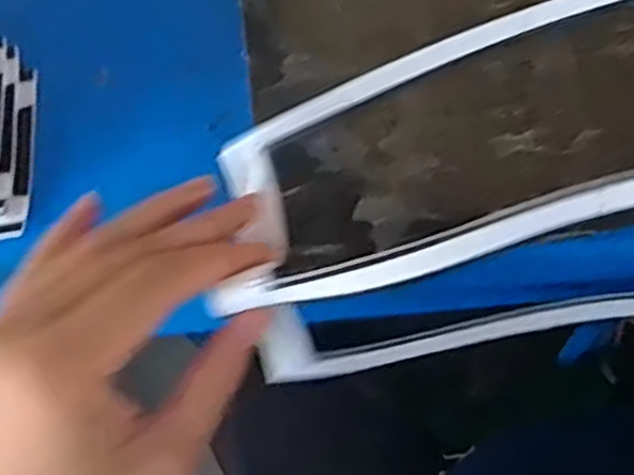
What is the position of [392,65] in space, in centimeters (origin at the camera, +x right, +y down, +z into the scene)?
(3.6, -8.1, 34.4)

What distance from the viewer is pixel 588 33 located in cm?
33.9

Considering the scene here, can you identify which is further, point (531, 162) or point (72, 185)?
point (72, 185)

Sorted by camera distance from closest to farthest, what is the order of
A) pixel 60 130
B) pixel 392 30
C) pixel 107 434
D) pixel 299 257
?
pixel 107 434, pixel 299 257, pixel 392 30, pixel 60 130

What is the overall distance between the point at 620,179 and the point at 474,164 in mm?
65

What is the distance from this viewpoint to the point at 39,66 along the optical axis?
40.2cm

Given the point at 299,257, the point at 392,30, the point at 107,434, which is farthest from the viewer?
the point at 392,30

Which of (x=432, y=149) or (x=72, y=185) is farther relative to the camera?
(x=72, y=185)

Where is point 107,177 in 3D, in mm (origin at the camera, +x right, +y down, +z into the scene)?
(-98, -30, 373)

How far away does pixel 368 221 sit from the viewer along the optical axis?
1.051ft

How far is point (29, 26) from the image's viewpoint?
0.413 m

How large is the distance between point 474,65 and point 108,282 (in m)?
0.191

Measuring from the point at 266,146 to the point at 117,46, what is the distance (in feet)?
0.404

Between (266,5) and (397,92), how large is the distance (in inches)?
3.24

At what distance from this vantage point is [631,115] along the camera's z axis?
1.074 ft

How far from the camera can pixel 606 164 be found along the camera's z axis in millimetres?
315

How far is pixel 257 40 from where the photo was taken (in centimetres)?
36.3

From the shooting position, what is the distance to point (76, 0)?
41.8cm

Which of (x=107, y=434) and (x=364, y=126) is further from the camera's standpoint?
(x=364, y=126)

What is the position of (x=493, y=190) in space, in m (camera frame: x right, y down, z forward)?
(0.077, -0.021, 0.317)

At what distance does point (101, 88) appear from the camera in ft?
1.307

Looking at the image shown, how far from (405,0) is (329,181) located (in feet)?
0.336
